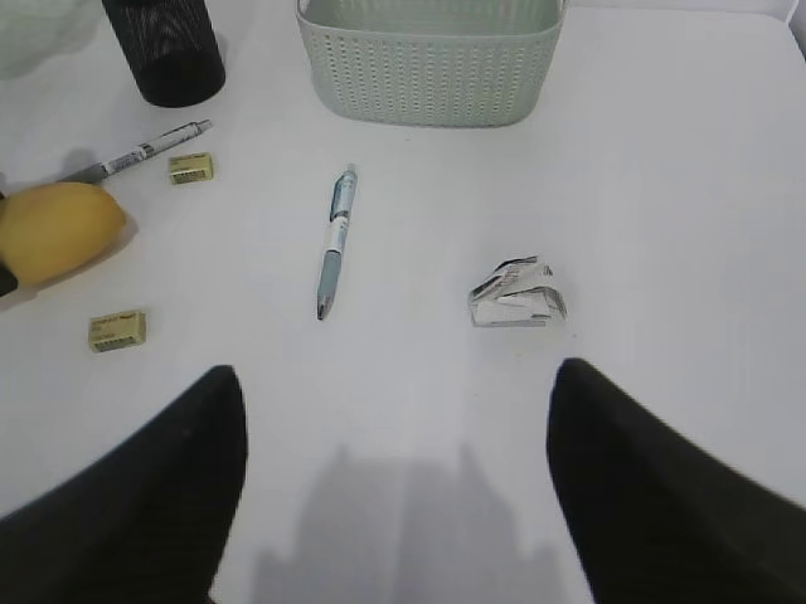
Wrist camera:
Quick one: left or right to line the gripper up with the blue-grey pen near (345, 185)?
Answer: left
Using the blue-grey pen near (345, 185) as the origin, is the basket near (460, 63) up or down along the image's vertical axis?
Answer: up
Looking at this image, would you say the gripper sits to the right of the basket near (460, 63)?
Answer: nope
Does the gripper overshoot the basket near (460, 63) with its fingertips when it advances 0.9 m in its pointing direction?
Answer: yep
